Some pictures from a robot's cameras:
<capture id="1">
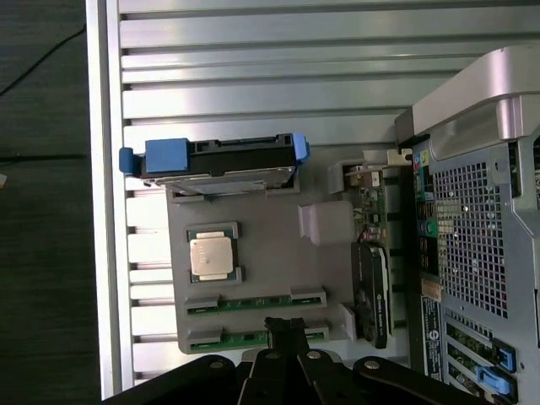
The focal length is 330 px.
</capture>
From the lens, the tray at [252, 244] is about 35.8 cm away.
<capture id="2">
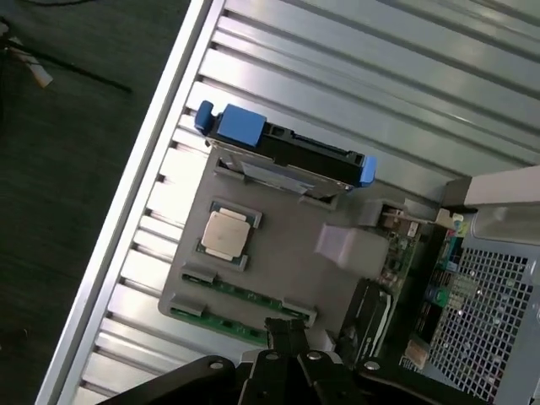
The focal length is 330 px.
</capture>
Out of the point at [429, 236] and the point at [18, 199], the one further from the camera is the point at [18, 199].
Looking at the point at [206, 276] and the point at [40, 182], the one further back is the point at [40, 182].
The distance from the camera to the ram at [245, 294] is 34.1 cm.
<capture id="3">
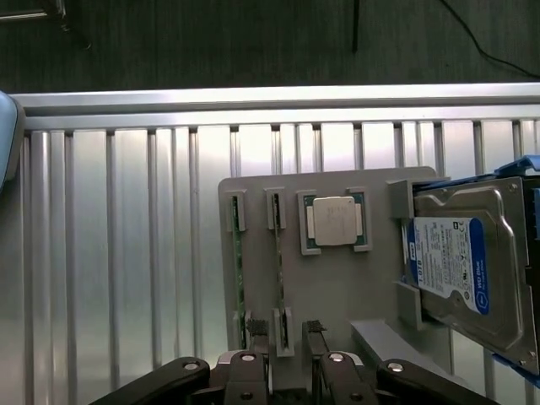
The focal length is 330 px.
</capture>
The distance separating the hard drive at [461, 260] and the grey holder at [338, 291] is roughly 11.9 cm.
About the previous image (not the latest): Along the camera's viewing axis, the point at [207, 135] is 21.2 cm out.
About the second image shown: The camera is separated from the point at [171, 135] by 36.7 cm.
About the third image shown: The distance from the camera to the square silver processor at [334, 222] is 29.7 cm.
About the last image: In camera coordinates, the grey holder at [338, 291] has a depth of 30.9 cm.
